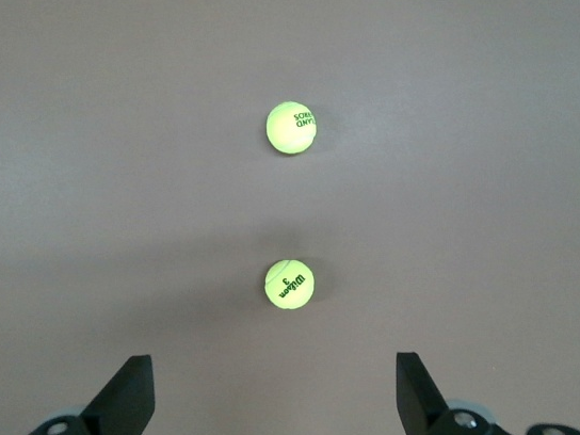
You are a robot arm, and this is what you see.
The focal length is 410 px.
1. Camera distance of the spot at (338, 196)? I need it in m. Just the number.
0.597
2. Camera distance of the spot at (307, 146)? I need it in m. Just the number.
0.559
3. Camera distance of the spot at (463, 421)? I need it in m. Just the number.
0.103
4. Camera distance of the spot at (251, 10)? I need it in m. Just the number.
0.572
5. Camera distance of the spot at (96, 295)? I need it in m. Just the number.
0.620
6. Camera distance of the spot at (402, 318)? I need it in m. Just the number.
0.614
